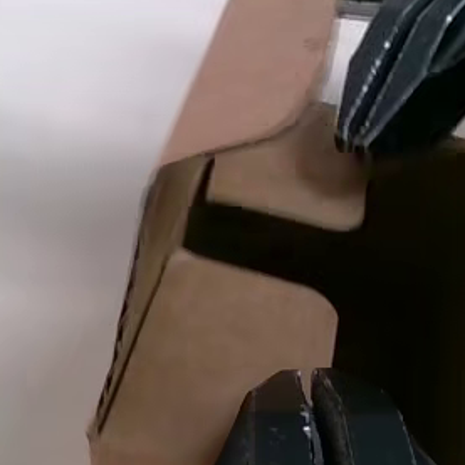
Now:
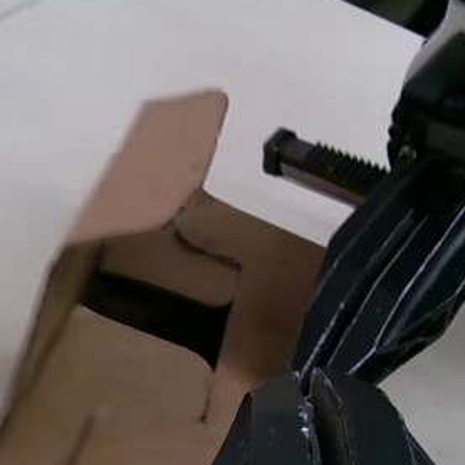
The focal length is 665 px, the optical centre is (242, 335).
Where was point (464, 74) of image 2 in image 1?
out of view
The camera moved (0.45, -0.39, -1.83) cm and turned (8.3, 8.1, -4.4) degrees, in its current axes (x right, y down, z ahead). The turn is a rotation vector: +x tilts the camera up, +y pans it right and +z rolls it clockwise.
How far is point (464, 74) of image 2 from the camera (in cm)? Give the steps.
Match in image 1: out of view, so can't triangulate
Depth ≈ 15.4 cm
